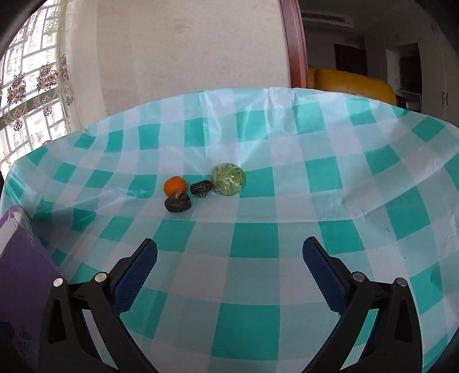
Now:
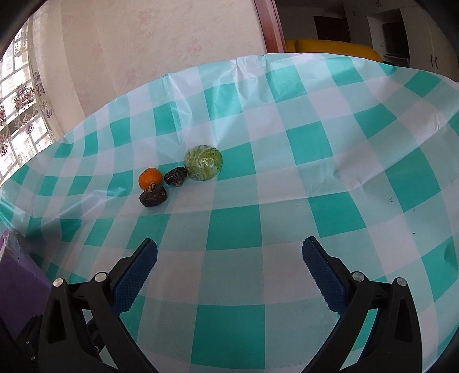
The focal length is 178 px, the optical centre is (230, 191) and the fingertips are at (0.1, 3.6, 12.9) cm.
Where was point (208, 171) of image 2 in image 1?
[233, 188]
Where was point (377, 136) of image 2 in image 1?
[382, 174]
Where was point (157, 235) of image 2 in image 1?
[181, 239]
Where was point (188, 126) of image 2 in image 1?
[217, 144]
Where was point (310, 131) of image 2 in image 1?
[325, 164]
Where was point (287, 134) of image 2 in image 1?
[305, 164]
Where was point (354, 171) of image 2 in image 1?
[359, 203]
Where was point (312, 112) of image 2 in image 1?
[329, 147]
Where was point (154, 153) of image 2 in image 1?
[180, 162]
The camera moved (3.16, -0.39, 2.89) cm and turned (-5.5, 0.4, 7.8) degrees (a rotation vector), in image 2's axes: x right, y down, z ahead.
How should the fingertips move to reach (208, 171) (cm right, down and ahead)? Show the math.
Match in image 1: (233, 188)
Lens distortion: small
Without the rotation = (233, 188) rotated by (5.5, -0.4, -7.8) degrees = (230, 171)
Disparity in x = 230 - 208 = 22 px
Pixels from centre = 230 - 230 = 0 px
Depth = (focal length * move right - pixels from centre * move ahead) / disparity = (178 * 3.16 - 0 * 2.89) / 22 = (562.48 - 0) / 22 = 562.48 / 22 = 25.6 cm
Right of the camera = (x - centre x) * depth / focal length = (208 - 230) * 25.6 / 178 = -3.2 cm
Down from the camera = (y - centre y) * depth / focal length = (171 - 191) * 25.6 / 178 = -2.9 cm
Offset = (right, down, depth) - fingertips = (-3.2, -2.9, 25.6) - (0.1, 3.6, 12.9) = (-3.3, -6.5, 12.7) cm
Between the fingers? no
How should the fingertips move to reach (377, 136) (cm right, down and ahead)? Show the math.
Match in image 1: (382, 174)
Lens distortion: too large to triangulate
Depth by eye ≈ 16.0 cm
Right of the camera ≈ 18.9 cm
Down from the camera ≈ -7.0 cm
Offset = (right, down, depth) - fingertips = (18.9, -7.0, 16.0) - (0.1, 3.6, 12.9) = (18.8, -10.6, 3.1) cm
Between the fingers? no
